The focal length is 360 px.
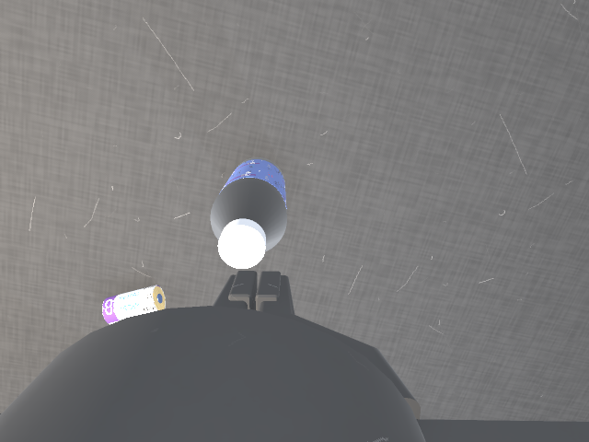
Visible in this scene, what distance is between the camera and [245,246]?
9.04 inches

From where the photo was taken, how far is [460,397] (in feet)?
1.684

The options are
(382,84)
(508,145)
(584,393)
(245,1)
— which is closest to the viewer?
(245,1)

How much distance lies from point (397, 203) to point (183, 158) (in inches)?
9.68

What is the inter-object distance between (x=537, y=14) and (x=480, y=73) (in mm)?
73

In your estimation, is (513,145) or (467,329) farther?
(467,329)

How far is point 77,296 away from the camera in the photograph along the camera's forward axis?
441 millimetres

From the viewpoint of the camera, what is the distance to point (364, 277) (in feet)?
1.471

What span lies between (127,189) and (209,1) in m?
0.211

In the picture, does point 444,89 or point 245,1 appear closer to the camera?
point 245,1

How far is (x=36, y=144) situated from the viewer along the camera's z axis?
384 mm

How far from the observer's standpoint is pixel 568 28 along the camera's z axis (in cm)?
36.9

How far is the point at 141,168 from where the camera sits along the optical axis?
0.396m

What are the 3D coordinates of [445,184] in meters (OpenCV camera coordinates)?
(0.173, -0.042, 0.415)

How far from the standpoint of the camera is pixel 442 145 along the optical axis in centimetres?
40.1

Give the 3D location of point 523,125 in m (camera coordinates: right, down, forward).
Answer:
(0.251, -0.105, 0.398)

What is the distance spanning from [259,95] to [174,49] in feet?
0.309

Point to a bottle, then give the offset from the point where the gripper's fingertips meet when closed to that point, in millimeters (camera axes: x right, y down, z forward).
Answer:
[249,210], offset (-20, -29, 144)

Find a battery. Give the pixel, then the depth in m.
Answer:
[133,304], 0.413 m
